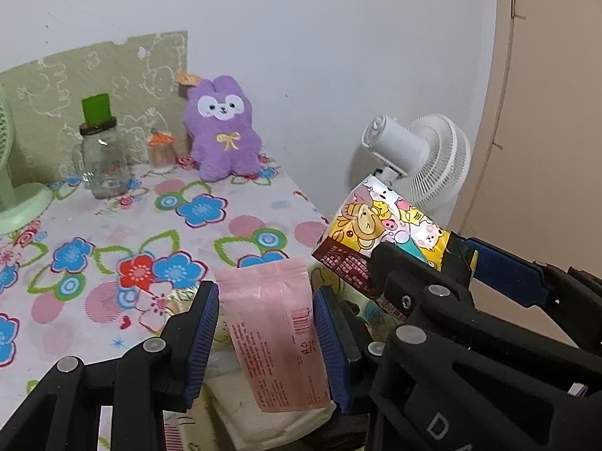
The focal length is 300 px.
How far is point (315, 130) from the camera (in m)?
0.743
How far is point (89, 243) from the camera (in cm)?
39.5
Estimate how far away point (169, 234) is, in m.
0.420
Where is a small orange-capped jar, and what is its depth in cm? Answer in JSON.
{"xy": [160, 153], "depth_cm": 55.7}
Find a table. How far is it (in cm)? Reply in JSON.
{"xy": [34, 340], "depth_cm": 24.7}
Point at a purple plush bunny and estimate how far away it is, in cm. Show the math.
Location: (224, 131)
Edge pixels: (188, 135), (252, 123)
Size in the image = sqrt((252 - 188)**2 + (135 - 123)**2) = 65 px
Real size ~ 12.7 cm
Distance from the camera = focal length * real size / size in the image = 300 * 12.7 / 65 = 58.6 cm
